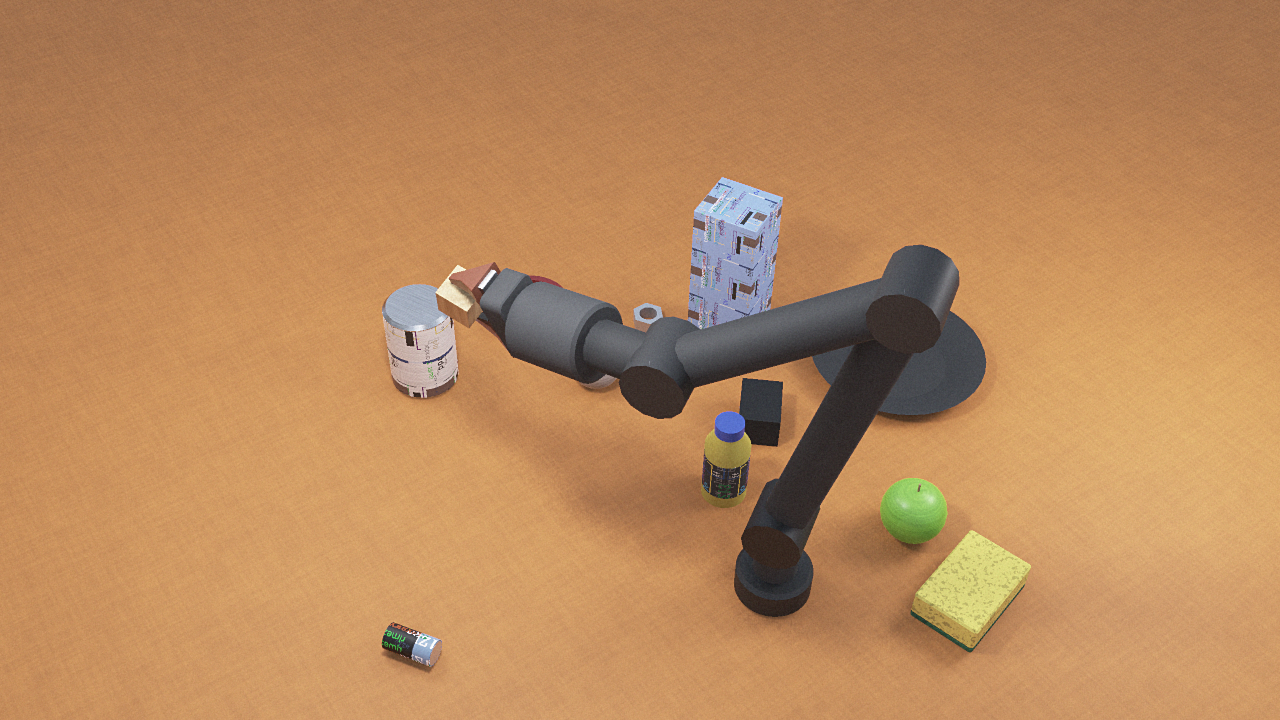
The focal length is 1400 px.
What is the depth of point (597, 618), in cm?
134.3
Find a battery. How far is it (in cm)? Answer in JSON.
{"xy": [411, 644], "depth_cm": 128.9}
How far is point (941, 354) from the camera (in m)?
1.606
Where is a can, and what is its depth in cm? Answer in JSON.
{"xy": [419, 342], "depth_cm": 148.1}
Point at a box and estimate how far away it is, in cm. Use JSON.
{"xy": [761, 410], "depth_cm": 148.9}
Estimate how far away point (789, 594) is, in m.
1.326
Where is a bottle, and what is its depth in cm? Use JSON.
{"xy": [726, 461], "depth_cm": 139.2}
